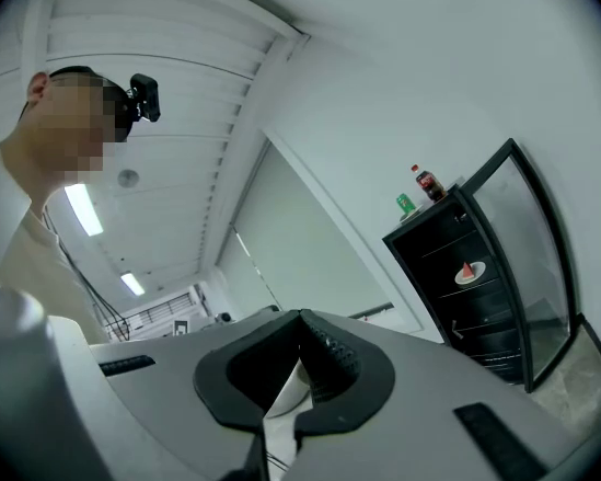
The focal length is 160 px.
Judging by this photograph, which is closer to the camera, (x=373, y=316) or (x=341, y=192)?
(x=341, y=192)

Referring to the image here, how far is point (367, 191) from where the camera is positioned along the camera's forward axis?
3.322 feet

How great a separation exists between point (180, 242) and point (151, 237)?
1.939 ft

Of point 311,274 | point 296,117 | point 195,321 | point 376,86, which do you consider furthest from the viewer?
point 311,274

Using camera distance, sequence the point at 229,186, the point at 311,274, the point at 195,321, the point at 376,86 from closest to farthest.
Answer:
the point at 195,321 → the point at 376,86 → the point at 311,274 → the point at 229,186

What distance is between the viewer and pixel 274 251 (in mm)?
2060

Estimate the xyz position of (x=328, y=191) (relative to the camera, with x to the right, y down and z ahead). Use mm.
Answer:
(215, -371, 1198)

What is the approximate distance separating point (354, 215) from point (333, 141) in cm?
55.1

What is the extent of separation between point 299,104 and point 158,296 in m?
4.421

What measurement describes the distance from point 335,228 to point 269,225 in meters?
0.896

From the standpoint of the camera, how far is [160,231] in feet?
7.105

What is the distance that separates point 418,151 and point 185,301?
20.256ft

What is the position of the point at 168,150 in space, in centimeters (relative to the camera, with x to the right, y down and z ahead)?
(-143.2, -95.1, 135.0)

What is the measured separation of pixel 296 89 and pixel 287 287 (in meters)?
2.141

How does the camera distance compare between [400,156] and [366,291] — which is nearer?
[400,156]

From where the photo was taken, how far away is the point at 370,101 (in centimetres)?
79.7

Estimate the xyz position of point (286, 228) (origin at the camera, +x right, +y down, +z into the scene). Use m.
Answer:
(-0.157, -0.133, 1.814)

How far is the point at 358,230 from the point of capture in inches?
44.53

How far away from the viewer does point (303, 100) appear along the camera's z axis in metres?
1.086

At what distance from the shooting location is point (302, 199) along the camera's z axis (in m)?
1.559

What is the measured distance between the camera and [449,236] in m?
0.515

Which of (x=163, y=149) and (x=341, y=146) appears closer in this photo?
(x=341, y=146)

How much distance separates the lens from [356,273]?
138.7 cm
